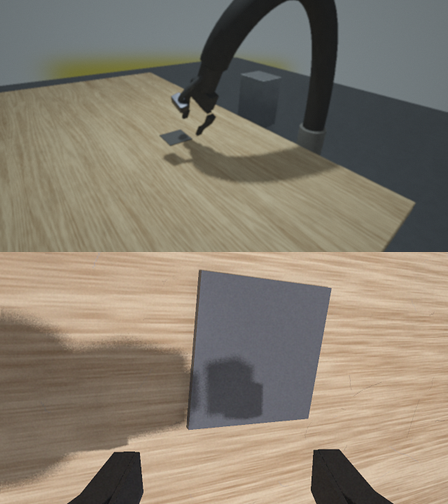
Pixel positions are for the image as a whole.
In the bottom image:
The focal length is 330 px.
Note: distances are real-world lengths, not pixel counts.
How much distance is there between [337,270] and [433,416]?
0.161m

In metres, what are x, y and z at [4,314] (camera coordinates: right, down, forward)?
(-0.081, -0.023, 0.122)

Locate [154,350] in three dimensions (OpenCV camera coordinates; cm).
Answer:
(-3.1, -1.3, 15.0)

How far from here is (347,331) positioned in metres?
0.198

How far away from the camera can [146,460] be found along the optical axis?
6.44 inches

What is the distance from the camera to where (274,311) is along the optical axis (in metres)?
0.168

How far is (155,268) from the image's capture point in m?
0.141

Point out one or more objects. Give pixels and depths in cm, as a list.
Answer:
- tile [254,350]: 16.9 cm

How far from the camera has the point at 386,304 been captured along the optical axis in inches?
8.11

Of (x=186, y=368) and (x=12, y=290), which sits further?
(x=186, y=368)

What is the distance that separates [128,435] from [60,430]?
2.9cm

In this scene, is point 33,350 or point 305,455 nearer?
point 33,350

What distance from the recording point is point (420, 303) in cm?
22.0

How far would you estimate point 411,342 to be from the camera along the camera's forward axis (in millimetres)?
226

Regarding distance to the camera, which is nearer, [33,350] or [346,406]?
[33,350]

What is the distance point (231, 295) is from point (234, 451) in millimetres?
86

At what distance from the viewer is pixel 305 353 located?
0.605 feet

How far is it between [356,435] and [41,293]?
0.204 metres
